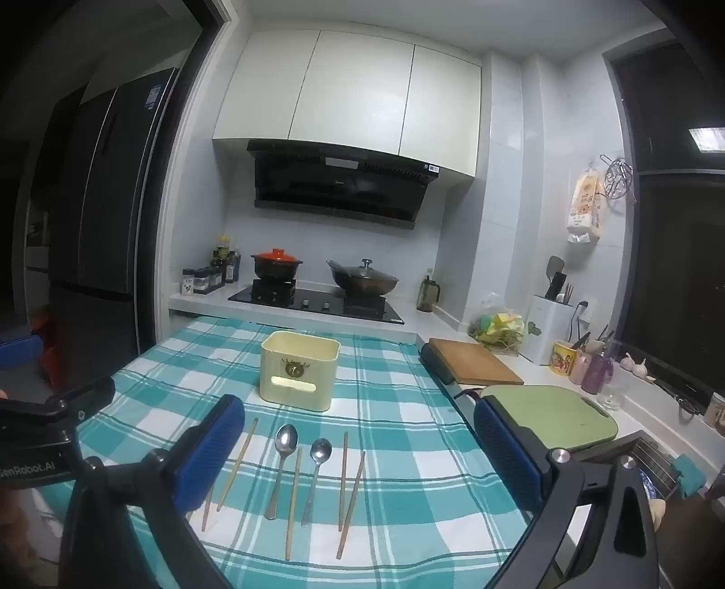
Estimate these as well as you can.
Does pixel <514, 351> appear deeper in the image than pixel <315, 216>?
No
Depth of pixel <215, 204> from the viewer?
Depth: 1.230 m.
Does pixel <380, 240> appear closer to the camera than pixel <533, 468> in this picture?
No
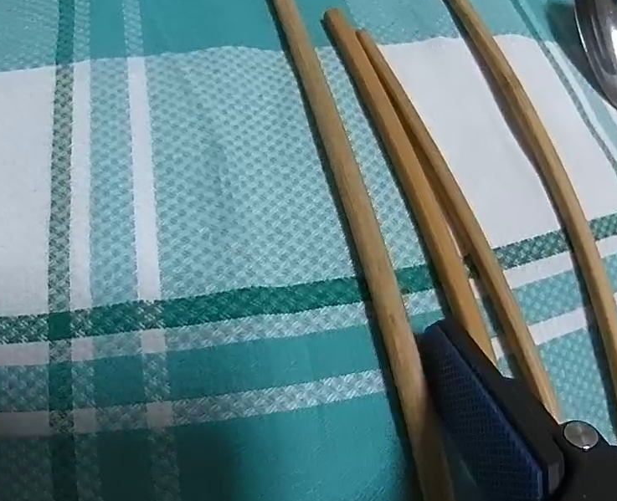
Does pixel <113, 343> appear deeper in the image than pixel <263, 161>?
No
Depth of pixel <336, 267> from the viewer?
Depth: 0.123 m.
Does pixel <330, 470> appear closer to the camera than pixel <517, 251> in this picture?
Yes
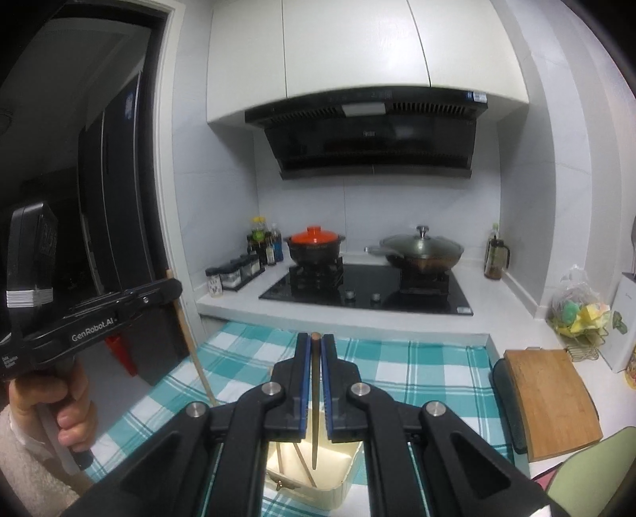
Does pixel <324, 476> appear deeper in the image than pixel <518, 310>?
No
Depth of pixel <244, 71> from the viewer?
Depth: 0.682 m.
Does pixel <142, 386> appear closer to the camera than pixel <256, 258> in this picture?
No
